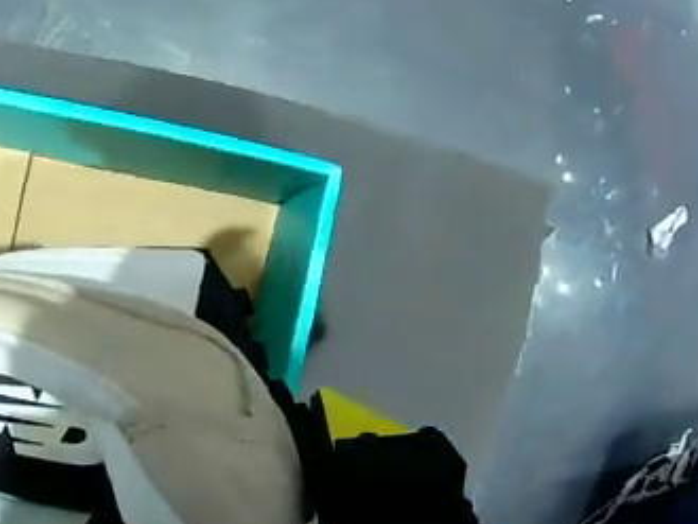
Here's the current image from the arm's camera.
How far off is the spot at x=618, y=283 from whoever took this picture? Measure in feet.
5.1
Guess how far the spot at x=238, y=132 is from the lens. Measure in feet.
1.1
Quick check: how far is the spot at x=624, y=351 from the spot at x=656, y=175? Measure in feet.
2.5
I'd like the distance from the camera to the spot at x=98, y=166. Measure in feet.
1.0
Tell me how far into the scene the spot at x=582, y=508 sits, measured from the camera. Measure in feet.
5.3
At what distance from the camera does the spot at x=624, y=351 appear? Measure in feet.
5.3
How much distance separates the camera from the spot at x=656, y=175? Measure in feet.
5.4
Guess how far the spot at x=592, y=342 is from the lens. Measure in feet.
5.0
